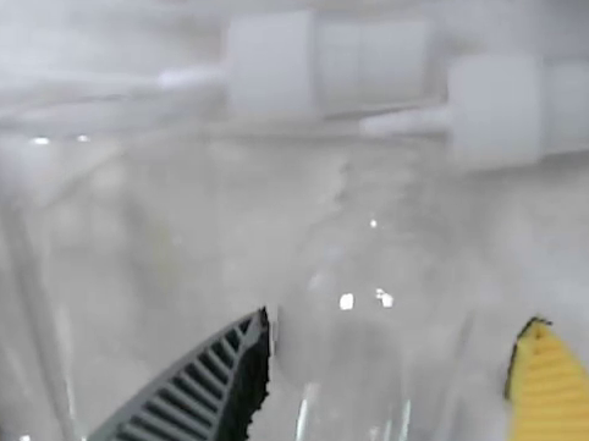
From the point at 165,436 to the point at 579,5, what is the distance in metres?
0.115

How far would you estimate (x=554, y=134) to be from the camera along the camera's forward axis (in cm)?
11.0

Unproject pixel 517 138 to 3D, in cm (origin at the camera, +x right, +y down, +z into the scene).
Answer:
(4.5, -1.6, 11.1)

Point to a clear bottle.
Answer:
(161, 230)

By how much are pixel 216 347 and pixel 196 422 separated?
0.070 ft

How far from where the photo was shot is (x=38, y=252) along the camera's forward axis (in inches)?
5.98

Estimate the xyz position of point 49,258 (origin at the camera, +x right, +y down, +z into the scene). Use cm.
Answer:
(-6.7, 1.0, 15.2)

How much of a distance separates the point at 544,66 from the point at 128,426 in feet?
0.338

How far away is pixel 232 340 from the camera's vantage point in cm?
11.9

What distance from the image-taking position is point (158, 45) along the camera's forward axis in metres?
0.137

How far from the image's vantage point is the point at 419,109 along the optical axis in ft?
0.406

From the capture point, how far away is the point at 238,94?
12.7cm

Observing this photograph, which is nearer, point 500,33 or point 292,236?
point 500,33

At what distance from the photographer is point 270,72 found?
123 millimetres

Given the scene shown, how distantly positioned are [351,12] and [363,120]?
0.023 meters

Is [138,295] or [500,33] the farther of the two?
[138,295]

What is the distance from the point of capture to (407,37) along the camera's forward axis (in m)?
0.116

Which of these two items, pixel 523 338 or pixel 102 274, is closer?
pixel 523 338
